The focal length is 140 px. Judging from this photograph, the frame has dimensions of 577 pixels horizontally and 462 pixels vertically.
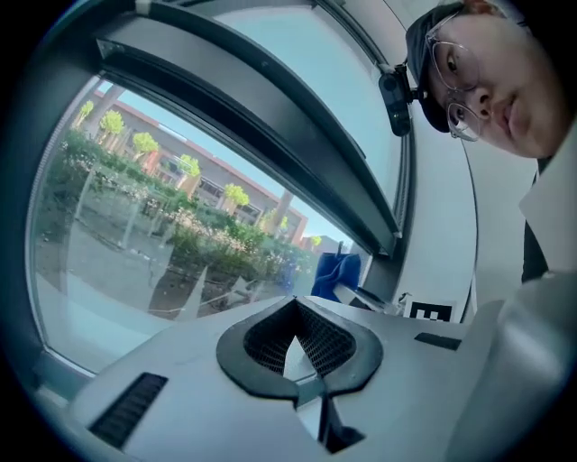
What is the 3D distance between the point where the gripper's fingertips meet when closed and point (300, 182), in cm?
19.0

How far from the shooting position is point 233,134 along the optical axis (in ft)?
0.55

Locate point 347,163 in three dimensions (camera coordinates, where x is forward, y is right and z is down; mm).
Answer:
(223, 101, -121)

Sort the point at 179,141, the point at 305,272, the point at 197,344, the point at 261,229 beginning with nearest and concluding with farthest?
the point at 197,344
the point at 179,141
the point at 261,229
the point at 305,272

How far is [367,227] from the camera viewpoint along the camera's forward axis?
0.29 metres

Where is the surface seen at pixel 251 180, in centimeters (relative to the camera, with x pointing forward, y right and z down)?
(23.7, -7.5, -9.3)

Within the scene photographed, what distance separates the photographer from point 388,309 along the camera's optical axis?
0.496ft

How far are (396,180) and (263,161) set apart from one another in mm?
562

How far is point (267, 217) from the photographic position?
276 millimetres

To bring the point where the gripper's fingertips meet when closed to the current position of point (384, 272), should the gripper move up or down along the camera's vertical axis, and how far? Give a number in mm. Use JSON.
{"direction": "down", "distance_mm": 102}

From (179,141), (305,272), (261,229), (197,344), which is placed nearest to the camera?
(197,344)

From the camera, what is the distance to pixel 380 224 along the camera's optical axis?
33.5cm

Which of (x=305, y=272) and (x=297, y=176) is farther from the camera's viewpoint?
(x=305, y=272)

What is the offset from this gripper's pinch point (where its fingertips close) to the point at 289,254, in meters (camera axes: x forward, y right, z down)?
(0.218, -0.013, 0.004)

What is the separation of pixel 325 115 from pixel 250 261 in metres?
0.29

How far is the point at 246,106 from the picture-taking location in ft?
0.38

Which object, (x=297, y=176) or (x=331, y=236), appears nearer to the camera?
(x=297, y=176)

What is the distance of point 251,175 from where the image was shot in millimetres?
235

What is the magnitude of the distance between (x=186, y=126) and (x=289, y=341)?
0.31 m

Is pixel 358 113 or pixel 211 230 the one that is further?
pixel 358 113

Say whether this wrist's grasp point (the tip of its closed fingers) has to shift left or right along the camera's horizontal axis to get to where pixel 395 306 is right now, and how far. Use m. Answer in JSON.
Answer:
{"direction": "right", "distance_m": 0.140}

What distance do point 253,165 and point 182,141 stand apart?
5.06 inches

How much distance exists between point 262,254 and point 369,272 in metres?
0.42

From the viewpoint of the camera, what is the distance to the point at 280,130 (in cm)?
14.4

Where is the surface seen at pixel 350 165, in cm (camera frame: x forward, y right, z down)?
(22.6, 10.8, -12.0)

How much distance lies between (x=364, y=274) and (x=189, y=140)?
633mm

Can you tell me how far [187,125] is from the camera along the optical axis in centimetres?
15.5
